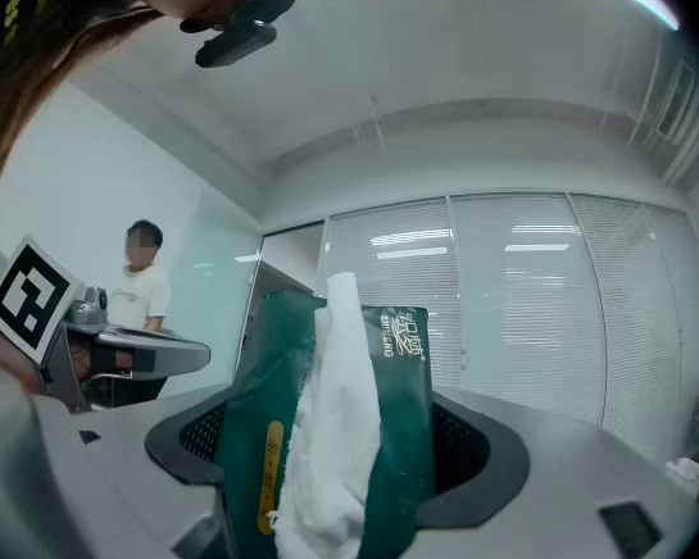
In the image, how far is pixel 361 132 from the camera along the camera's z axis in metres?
1.968

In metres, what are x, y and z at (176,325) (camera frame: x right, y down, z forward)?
(-1.444, 0.377, 1.223)

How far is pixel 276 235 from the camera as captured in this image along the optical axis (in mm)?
2182

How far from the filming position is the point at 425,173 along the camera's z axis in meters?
1.669

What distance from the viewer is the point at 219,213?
166.3 centimetres

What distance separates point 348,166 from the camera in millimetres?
2077

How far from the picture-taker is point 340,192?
1947 mm

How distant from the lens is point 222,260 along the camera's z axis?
5.531ft

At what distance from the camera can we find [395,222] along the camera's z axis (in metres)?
1.625

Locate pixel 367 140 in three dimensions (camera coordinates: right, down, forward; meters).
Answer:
(0.259, -1.743, 2.151)

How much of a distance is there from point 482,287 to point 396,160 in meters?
1.499

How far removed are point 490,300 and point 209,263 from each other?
7.542 feet

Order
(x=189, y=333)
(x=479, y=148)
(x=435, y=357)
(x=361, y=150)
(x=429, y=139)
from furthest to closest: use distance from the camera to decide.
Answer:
(x=361, y=150) → (x=429, y=139) → (x=479, y=148) → (x=189, y=333) → (x=435, y=357)

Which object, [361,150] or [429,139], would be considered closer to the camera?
[429,139]

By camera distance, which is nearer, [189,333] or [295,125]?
[189,333]

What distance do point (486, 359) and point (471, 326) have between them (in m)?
0.226

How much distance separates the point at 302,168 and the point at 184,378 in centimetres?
281.0
